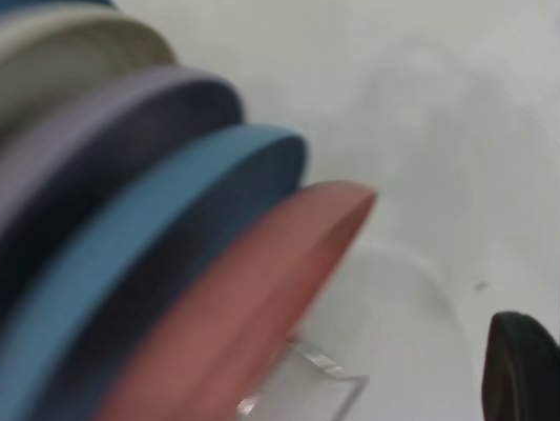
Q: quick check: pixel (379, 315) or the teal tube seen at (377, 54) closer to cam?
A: not in view
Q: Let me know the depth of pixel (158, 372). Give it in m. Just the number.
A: 0.186
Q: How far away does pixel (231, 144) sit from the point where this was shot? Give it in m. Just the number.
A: 0.224
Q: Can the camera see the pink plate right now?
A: yes
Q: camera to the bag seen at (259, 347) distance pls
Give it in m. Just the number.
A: no bag visible
